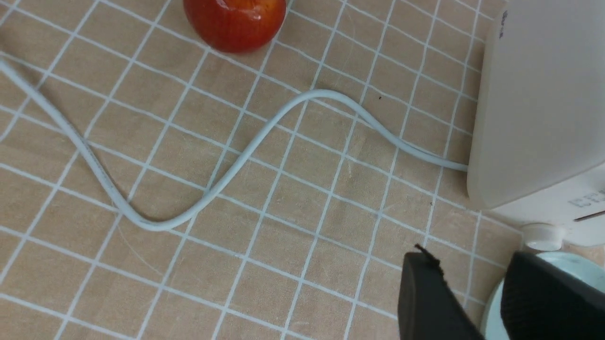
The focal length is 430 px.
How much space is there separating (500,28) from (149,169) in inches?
14.08

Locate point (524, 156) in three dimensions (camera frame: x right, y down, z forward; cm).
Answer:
(16.9, -1.5, 33.1)

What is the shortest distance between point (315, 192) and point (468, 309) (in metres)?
0.169

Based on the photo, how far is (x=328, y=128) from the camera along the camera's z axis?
388mm

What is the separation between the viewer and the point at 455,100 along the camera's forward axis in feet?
1.446

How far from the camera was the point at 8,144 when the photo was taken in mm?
309

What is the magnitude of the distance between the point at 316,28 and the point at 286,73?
6.2 cm

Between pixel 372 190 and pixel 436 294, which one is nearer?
pixel 436 294

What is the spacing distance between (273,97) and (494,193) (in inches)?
8.05

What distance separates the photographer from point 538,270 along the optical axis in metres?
0.101

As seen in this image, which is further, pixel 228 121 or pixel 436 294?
pixel 228 121

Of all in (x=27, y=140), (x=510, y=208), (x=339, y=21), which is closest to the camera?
(x=27, y=140)

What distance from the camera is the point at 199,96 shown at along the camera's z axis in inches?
14.21

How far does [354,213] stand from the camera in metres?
0.371

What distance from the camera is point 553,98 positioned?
1.054 feet

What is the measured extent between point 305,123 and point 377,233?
117mm

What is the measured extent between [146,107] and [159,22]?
8.1 cm

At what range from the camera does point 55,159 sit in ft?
1.033

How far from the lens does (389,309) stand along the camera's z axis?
1.164 feet

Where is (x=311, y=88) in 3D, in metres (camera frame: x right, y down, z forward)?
(0.006, -0.081, 0.395)

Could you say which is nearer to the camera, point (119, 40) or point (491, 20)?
point (119, 40)

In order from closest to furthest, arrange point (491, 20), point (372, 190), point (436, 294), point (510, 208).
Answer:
1. point (436, 294)
2. point (510, 208)
3. point (372, 190)
4. point (491, 20)

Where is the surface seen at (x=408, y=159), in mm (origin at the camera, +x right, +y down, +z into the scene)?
(98, -15, 403)
